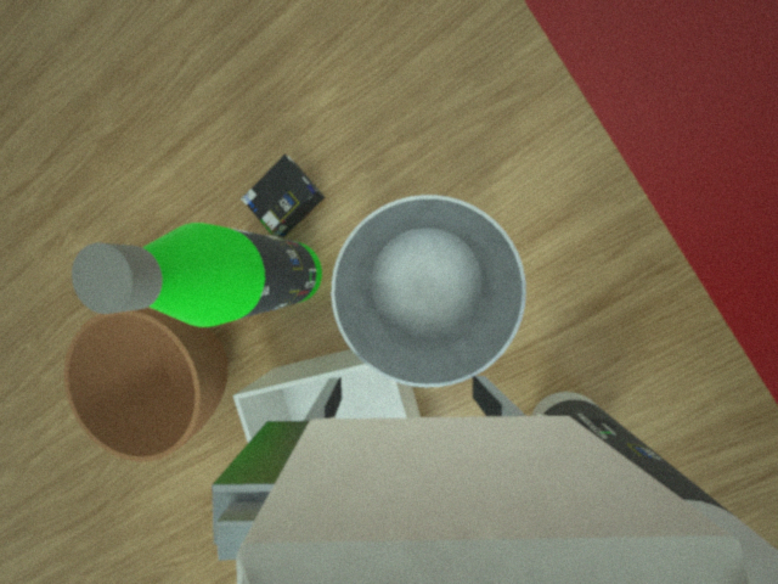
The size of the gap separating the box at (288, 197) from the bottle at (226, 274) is 0.004 m.
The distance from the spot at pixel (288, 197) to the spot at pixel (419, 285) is 0.145 m.
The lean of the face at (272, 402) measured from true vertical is 0 degrees.
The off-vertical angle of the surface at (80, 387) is 3 degrees.
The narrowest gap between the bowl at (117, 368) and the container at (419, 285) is 0.145 m.
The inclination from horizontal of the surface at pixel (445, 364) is 90 degrees.
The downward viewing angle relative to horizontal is 81 degrees.
